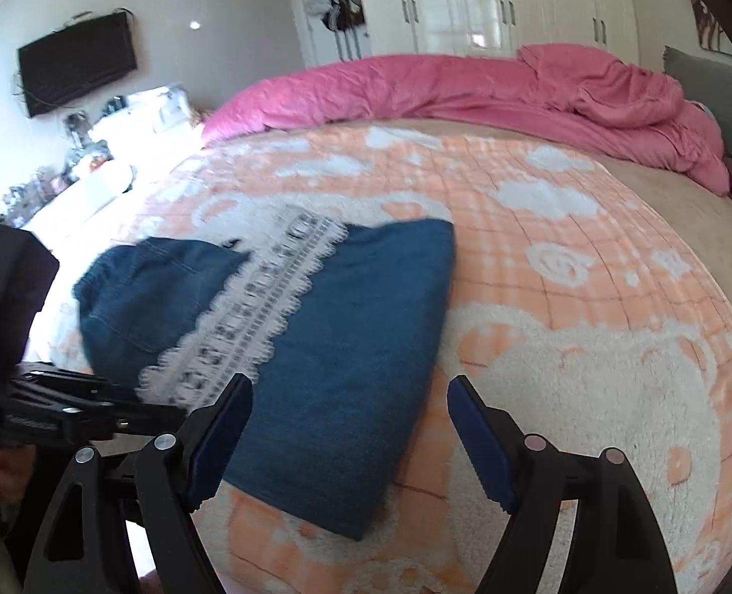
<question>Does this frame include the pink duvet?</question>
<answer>yes</answer>
